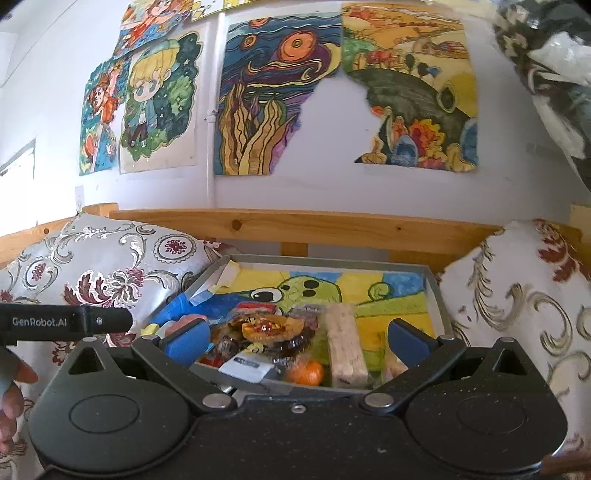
Operator: Compute the depth of the surface at 417,139 in camera coordinates.
Robot: 44.9 centimetres
Operator: What depth would a depth sensor at the camera report for the surface at 177,282?
Robot: 40.7 centimetres
Operator: Tell me how far into the scene the surface at 202,135 sits, measured from the camera.
Robot: 53.8 centimetres
Operator: Need to know if the surface at 208,454 is further from the camera than the surface at 242,381. (Y/N)
Robot: N
Operator: how far away is the surface at 131,228 from the surface at 202,135
Robot: 25.5 centimetres
Operator: Along the viewing direction, how far away is the surface at 351,387?
Robot: 22.5 centimetres
Operator: Compute the depth of the surface at 131,228 in camera coordinates.
Robot: 43.2 centimetres
